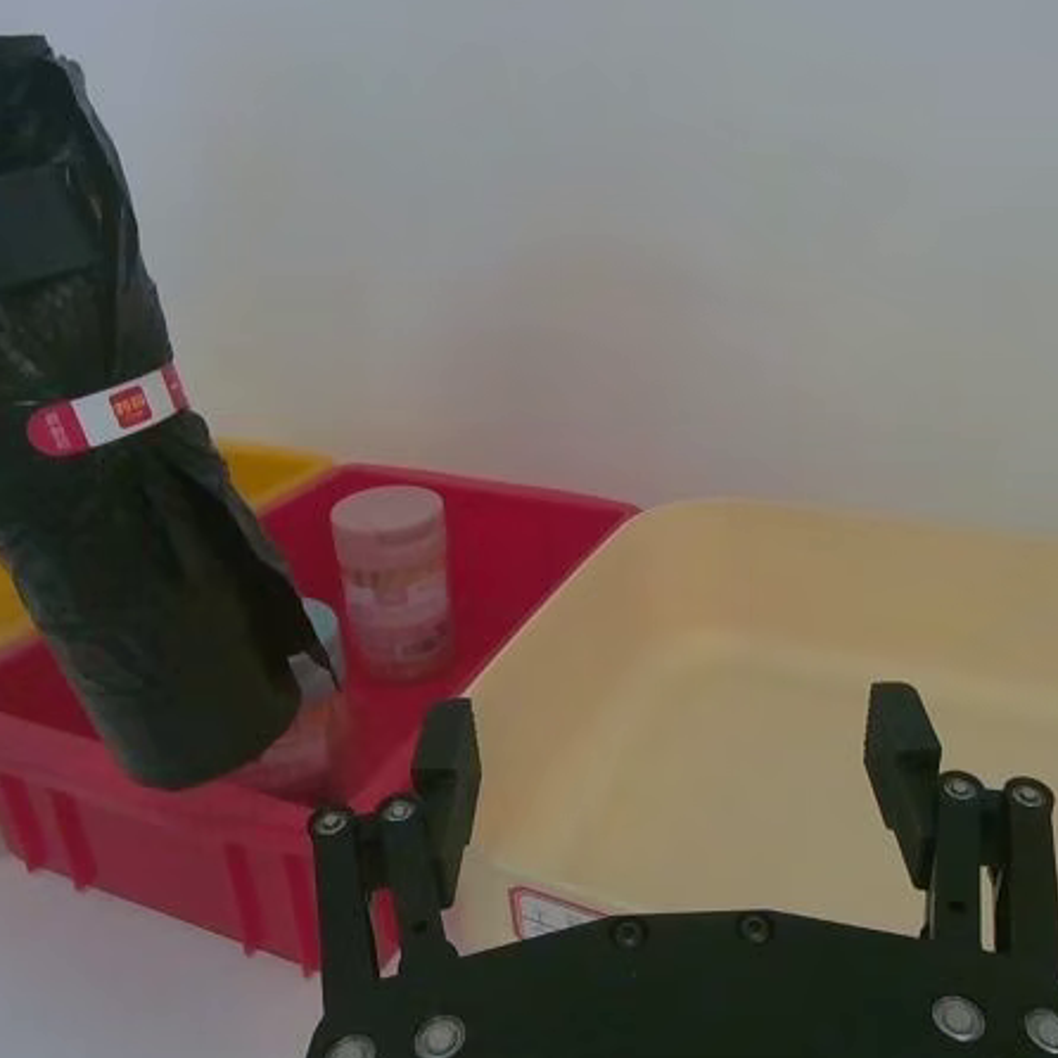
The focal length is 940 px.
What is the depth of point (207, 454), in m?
0.200
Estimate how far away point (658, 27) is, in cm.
41.9
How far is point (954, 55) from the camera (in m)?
0.379
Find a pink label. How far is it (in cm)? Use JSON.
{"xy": [58, 430], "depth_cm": 17.4}
